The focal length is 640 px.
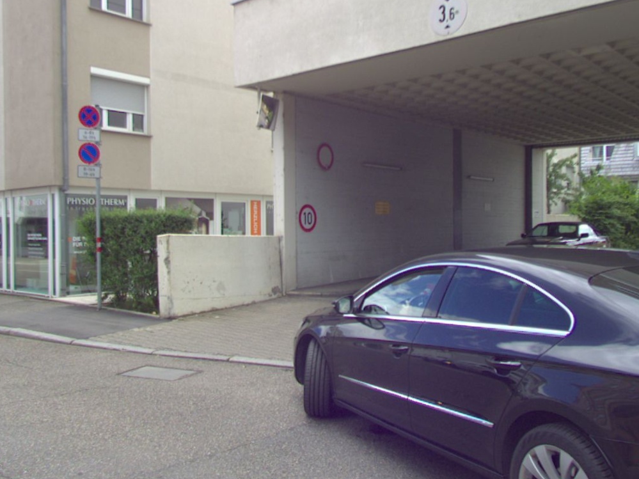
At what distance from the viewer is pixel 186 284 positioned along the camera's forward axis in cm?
1073

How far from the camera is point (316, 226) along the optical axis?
13368 millimetres

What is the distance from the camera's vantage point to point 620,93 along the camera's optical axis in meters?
13.6

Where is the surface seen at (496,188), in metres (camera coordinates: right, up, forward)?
(5.43, 1.52, 19.88)

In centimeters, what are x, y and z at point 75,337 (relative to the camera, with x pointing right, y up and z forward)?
(-359, -141, 924)

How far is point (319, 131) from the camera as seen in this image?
13.4m

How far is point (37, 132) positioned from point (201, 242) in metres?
6.11

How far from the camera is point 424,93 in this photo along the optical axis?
43.1 feet

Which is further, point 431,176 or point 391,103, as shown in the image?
point 431,176

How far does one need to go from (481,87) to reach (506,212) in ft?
27.3

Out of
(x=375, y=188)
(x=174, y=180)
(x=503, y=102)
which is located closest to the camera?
(x=503, y=102)

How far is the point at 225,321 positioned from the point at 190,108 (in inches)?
325

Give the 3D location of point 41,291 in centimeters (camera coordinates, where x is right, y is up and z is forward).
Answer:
(-708, -128, 1594)

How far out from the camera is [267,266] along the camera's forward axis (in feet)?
40.4

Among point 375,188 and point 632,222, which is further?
point 632,222

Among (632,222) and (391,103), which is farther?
(632,222)

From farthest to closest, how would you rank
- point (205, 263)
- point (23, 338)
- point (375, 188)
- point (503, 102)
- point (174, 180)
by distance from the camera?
point (174, 180) → point (375, 188) → point (503, 102) → point (205, 263) → point (23, 338)

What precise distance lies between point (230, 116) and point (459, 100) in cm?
696

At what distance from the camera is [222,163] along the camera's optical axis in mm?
17775

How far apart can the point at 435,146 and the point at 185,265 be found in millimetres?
8750

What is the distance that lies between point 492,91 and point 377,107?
2.57m

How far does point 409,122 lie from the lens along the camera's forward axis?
53.0 feet

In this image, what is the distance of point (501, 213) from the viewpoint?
20.2 metres
